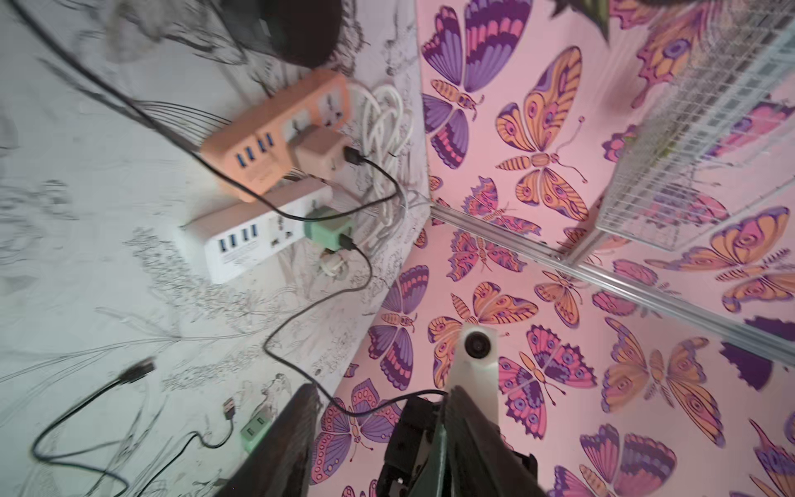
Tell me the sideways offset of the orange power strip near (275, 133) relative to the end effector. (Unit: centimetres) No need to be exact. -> left 9
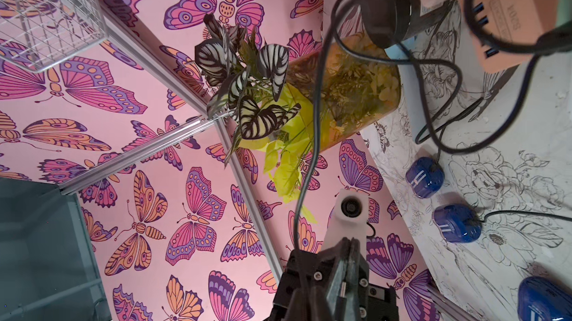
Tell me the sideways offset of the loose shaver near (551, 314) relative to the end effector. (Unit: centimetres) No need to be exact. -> right 24
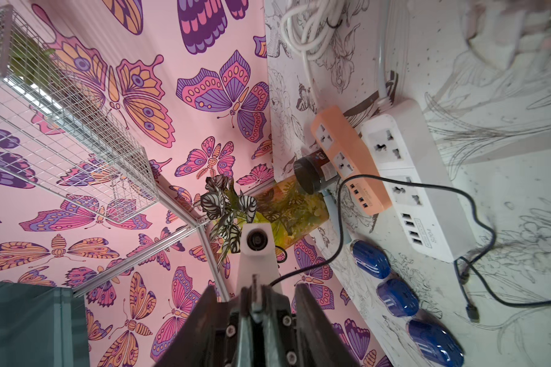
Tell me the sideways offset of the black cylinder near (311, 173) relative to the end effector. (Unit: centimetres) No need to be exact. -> right 10
